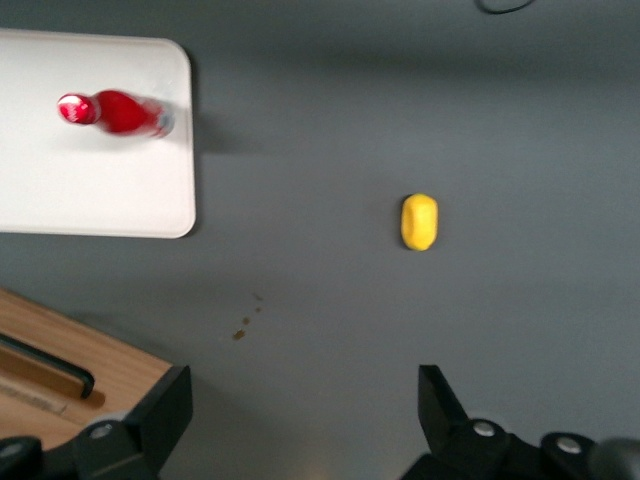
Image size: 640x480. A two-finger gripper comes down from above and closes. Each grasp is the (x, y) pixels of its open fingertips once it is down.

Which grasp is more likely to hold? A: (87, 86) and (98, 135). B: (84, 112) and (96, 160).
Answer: A

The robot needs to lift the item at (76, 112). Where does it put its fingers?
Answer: [[97, 83], [98, 140]]

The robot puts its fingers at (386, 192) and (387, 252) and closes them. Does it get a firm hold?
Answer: No

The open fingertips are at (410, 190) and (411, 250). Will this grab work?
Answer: Yes

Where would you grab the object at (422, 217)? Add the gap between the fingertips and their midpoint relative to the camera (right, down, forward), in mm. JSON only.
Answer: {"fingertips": [[395, 221], [438, 220]], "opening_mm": 63, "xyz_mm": [135, -28, 563]}

